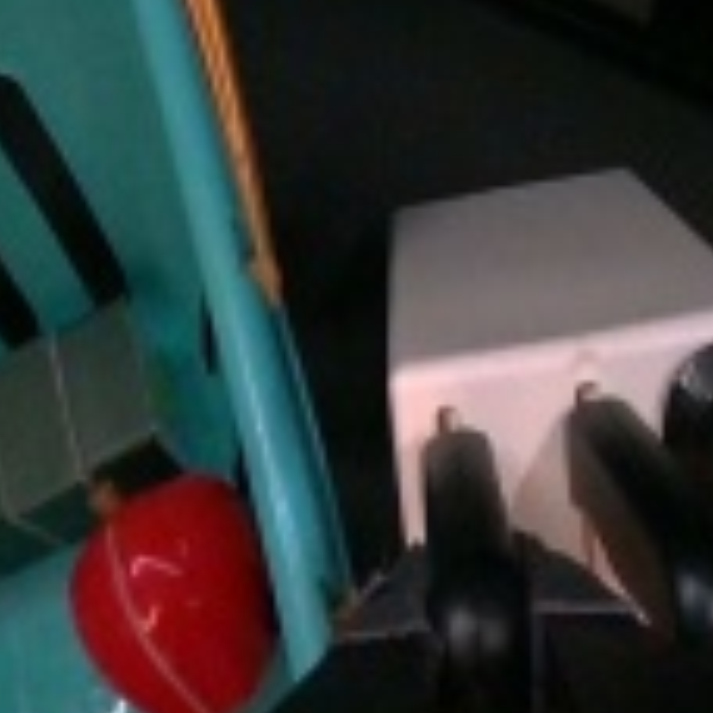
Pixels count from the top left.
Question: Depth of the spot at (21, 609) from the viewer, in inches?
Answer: 13.1 inches

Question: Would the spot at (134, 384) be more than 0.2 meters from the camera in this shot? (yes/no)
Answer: yes

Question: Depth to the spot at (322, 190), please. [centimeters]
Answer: 37.2 centimeters

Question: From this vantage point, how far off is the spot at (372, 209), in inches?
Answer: 14.4 inches

